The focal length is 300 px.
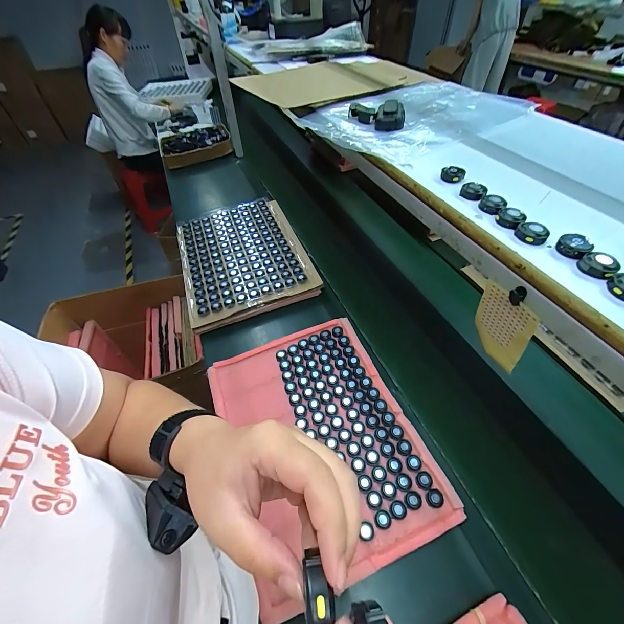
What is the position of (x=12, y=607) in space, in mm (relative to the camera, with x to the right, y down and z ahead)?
(-145, 143, 144)

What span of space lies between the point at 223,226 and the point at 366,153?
2.412 ft

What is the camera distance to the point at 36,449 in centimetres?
18.3

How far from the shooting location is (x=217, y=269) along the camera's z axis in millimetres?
949

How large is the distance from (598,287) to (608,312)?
0.033 metres

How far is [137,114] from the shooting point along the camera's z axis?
2.100 m

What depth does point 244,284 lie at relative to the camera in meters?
0.896

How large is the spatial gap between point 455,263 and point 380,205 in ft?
1.899

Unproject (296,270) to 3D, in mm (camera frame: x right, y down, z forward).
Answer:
(-48, -126, 911)

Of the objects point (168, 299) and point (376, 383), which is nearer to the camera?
point (376, 383)

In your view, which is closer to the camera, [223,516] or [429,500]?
[223,516]

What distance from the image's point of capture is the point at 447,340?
86.7cm

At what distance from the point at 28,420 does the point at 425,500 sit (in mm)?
589

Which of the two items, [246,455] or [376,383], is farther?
[376,383]

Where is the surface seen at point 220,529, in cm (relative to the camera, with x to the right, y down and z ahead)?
(-4.8, 11.4, 15.6)

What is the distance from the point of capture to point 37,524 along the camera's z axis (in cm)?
16.7

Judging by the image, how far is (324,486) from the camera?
0.467 ft

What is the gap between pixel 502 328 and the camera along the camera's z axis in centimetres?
37.0

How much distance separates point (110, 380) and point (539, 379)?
0.939 meters

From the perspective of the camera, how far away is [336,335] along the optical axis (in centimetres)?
79.2

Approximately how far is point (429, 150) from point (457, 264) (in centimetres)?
61.0

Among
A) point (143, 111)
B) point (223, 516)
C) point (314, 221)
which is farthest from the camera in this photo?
point (143, 111)

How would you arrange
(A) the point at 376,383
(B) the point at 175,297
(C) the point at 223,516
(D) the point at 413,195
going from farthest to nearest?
1. (B) the point at 175,297
2. (A) the point at 376,383
3. (D) the point at 413,195
4. (C) the point at 223,516
